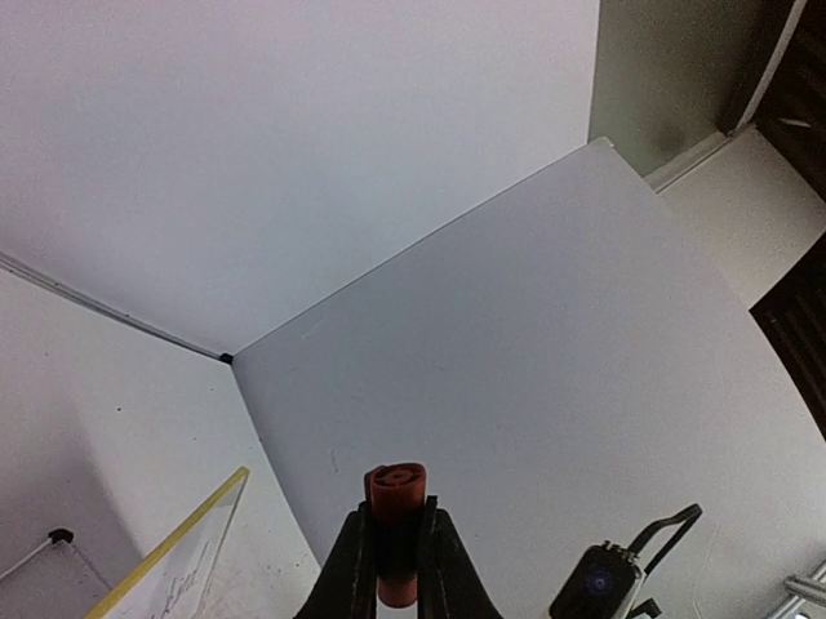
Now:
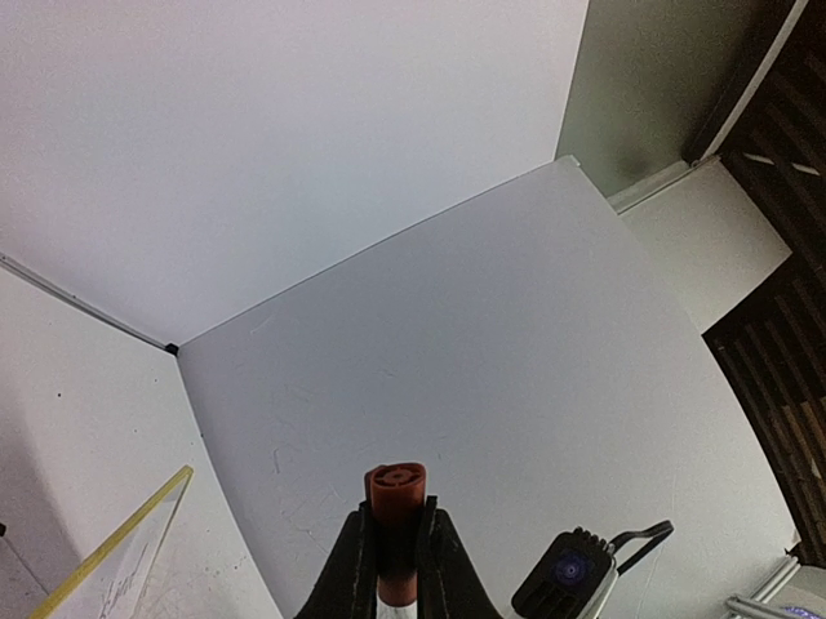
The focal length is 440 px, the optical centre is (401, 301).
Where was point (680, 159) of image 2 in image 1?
[716, 130]
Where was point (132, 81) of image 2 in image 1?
[163, 108]
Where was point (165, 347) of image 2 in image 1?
[220, 357]
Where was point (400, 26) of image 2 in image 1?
[417, 27]
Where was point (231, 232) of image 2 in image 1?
[275, 242]
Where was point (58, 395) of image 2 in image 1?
[118, 409]
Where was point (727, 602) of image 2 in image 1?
[784, 582]
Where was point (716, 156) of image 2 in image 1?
[752, 124]
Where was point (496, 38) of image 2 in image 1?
[513, 28]
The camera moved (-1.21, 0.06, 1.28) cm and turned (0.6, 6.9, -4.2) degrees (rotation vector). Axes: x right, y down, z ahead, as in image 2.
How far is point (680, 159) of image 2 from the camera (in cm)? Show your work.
Match in image 1: (716, 130)
Lens distortion: too large to triangulate
Estimated depth ≈ 152.1 cm
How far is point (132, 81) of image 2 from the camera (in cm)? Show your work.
Match in image 1: (163, 108)
Lens distortion: too large to triangulate
Estimated depth ≈ 35.9 cm
